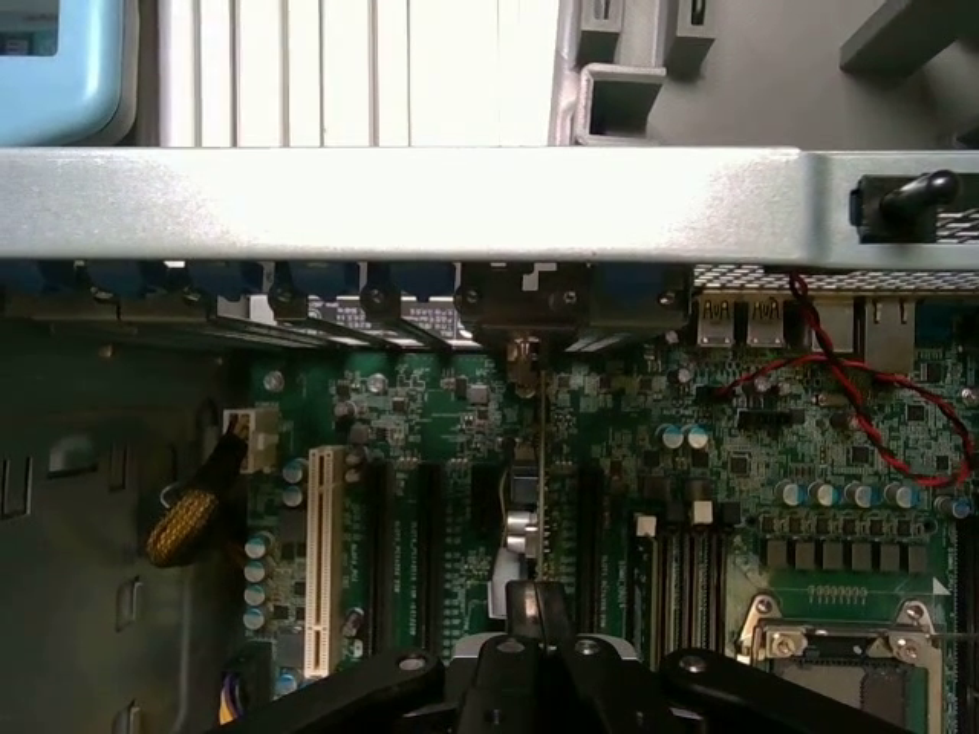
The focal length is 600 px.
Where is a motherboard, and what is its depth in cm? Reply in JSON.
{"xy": [742, 526], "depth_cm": 23.0}
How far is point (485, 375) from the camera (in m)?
0.237
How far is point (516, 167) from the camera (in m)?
0.086
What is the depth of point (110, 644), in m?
0.173
